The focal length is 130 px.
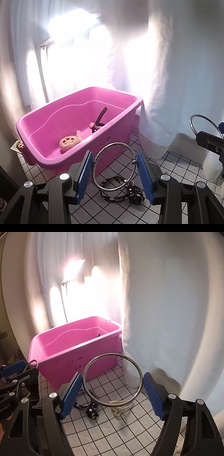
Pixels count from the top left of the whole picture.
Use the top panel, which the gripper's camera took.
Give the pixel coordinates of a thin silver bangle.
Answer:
(117, 143)

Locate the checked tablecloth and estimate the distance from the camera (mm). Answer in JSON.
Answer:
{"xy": [171, 165], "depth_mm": 374}

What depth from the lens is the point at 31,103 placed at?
0.504 m

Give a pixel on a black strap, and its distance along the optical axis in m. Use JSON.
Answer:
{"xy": [100, 116], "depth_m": 0.469}

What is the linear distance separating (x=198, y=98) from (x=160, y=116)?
0.141m

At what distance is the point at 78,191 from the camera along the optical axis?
0.065 metres

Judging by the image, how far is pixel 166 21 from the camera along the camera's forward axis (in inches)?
8.43

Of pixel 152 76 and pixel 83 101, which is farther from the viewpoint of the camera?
pixel 83 101

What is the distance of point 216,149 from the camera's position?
0.303 ft

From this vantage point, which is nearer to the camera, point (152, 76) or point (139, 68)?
point (152, 76)

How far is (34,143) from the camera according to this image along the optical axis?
349 millimetres

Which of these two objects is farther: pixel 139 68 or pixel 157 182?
pixel 139 68

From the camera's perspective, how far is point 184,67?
10.38 inches

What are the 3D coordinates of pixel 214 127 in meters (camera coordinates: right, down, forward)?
(0.316, 0.041, 0.286)

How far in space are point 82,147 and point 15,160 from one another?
0.651 meters

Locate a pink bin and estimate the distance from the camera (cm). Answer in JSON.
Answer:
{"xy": [50, 161], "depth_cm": 18.4}

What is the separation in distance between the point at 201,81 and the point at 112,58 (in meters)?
0.309

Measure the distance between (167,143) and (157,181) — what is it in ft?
1.121

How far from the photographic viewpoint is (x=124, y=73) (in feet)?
1.539

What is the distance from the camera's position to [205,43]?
0.784ft

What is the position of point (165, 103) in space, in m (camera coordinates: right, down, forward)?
(0.145, -0.025, 0.316)

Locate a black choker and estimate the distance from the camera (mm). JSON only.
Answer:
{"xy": [121, 198], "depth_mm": 277}
